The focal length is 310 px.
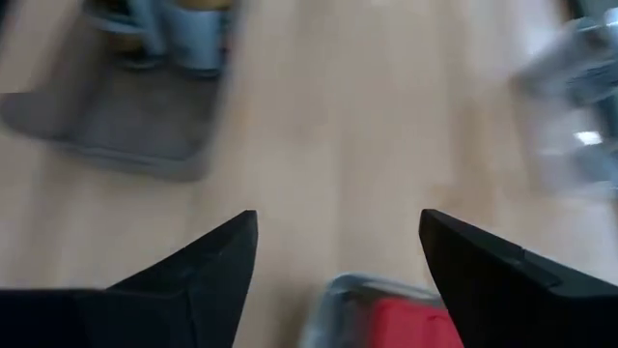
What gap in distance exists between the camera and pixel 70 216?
0.26 metres

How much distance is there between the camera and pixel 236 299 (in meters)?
0.09

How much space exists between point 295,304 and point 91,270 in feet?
0.56

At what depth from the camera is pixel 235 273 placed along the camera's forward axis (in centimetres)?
8.2

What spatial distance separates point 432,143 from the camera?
1.181 feet

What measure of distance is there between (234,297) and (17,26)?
38.2cm

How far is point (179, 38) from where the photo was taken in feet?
0.87

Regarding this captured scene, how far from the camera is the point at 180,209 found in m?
0.28

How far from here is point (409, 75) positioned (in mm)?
385

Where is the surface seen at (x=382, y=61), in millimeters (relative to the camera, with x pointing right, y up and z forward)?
(92, 136, 384)

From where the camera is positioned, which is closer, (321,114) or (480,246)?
(480,246)

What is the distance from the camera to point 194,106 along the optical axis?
31.2cm

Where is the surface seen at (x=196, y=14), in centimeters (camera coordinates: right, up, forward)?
(-8.8, 12.4, 24.4)

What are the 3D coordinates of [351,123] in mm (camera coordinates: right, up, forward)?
(47, 54, 346)

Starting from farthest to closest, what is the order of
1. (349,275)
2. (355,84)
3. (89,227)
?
(355,84) > (89,227) > (349,275)

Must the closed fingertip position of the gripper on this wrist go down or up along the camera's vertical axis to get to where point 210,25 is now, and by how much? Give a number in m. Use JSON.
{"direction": "up", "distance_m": 0.139}

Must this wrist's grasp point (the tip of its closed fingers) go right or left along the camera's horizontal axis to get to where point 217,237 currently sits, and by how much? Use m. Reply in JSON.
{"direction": "left", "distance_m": 0.034}

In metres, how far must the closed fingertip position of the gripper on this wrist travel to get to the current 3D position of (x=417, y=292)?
0.14

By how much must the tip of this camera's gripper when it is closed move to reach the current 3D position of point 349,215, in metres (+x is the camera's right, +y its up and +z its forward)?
(0.030, -0.024, 0.203)

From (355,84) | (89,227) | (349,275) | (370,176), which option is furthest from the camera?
(355,84)

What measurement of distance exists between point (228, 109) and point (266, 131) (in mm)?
45

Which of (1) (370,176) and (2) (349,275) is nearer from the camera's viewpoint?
(2) (349,275)

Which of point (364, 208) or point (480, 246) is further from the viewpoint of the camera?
point (364, 208)

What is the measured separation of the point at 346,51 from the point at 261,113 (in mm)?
136

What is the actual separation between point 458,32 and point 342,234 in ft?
1.08

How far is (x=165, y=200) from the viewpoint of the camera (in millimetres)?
280

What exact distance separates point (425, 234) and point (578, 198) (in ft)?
1.31
